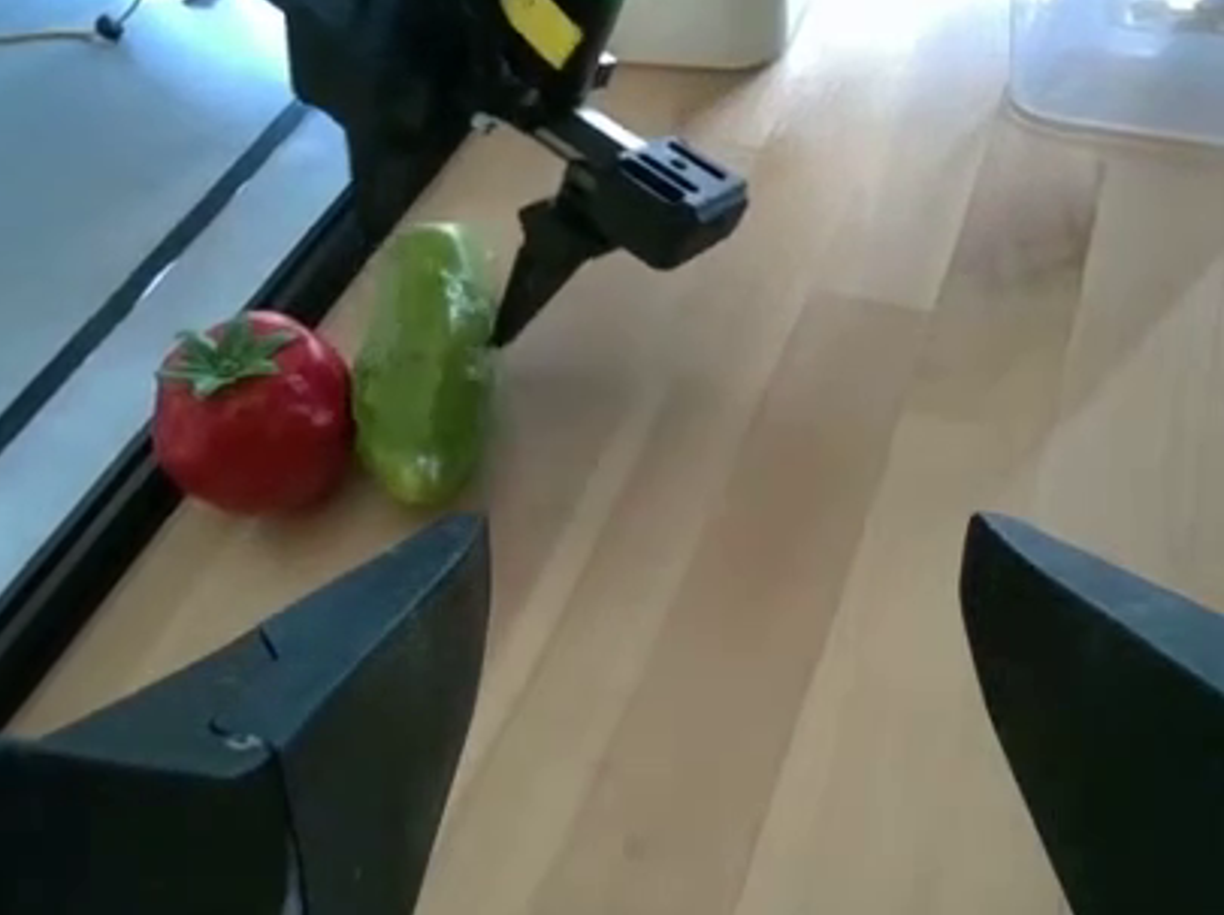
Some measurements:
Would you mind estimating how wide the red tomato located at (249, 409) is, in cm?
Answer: approximately 6 cm
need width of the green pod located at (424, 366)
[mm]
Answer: approximately 48 mm
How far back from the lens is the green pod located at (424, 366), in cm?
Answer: approximately 33 cm
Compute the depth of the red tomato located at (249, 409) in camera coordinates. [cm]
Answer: approximately 31 cm
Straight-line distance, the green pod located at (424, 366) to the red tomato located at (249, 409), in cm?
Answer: approximately 6 cm
